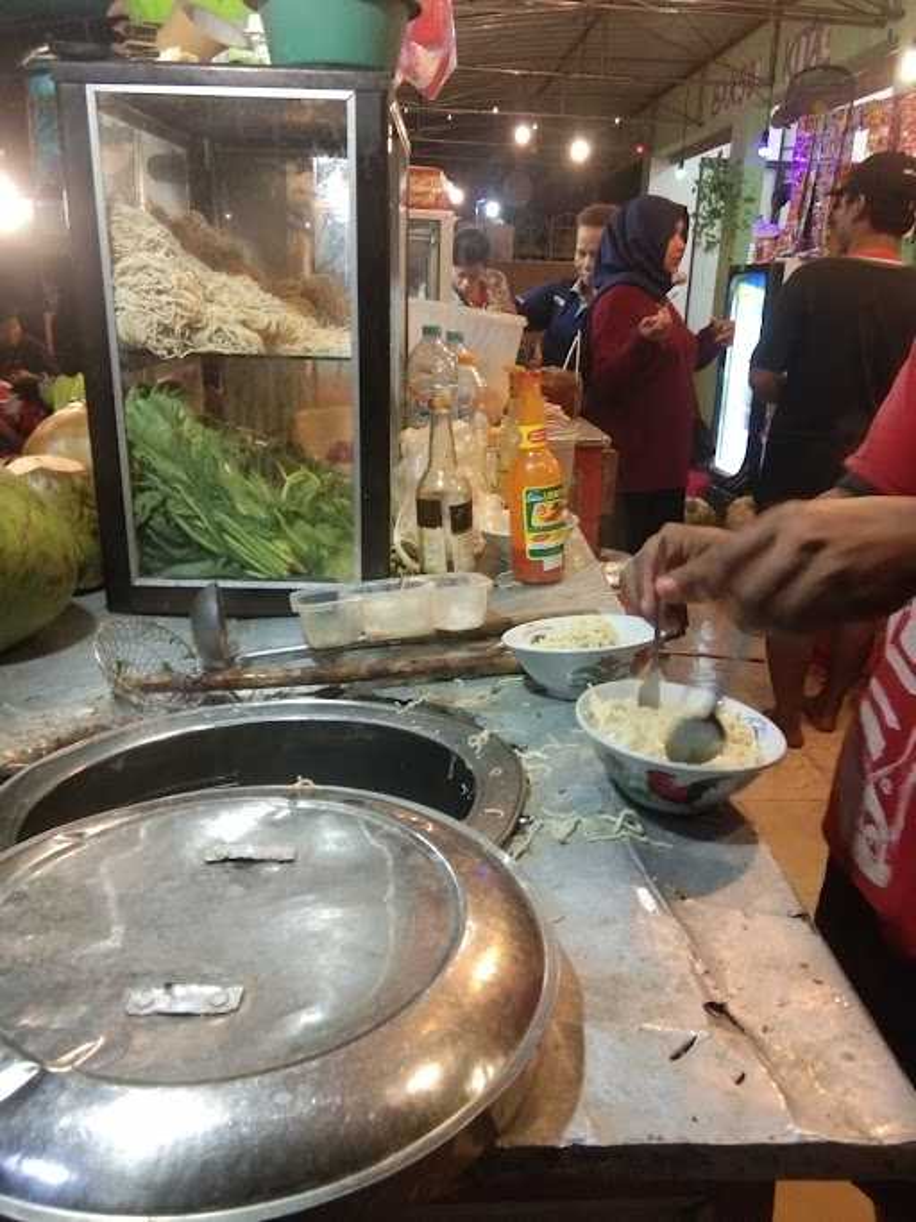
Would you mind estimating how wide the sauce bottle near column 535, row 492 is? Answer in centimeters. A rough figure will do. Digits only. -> 7
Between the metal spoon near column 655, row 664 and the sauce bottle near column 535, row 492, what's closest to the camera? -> metal spoon
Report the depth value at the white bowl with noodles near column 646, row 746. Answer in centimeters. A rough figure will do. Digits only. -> 104
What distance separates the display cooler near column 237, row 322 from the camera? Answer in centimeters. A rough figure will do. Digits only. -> 141
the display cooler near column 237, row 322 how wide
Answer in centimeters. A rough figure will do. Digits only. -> 37
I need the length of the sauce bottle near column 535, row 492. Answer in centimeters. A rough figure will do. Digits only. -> 27
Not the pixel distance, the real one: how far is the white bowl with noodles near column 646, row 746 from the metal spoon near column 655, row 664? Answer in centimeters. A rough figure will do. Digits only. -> 12
